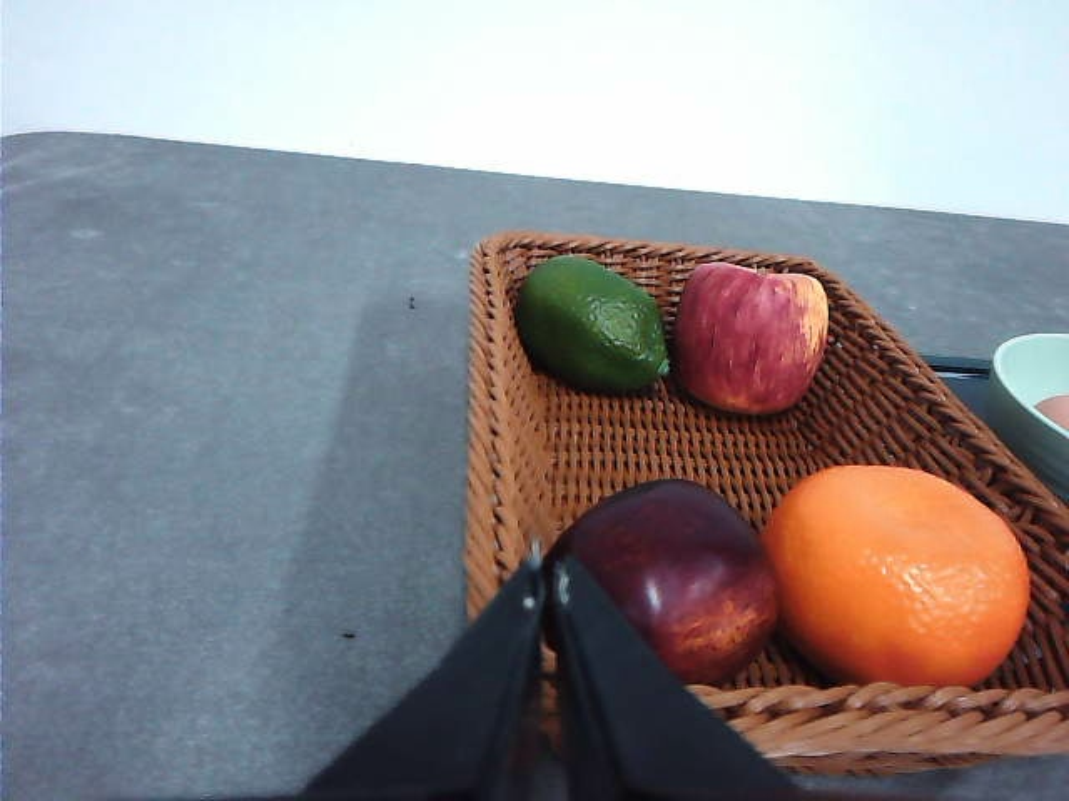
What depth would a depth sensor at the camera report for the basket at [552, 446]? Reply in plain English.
In camera coordinates, the basket at [552, 446] has a depth of 0.335 m.

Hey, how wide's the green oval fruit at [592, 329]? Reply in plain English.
For the green oval fruit at [592, 329], the width is 0.056 m.

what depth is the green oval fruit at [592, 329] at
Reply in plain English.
The camera sees the green oval fruit at [592, 329] at a depth of 0.348 m.

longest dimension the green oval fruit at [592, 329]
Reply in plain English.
At full length, the green oval fruit at [592, 329] measures close to 0.079 m.

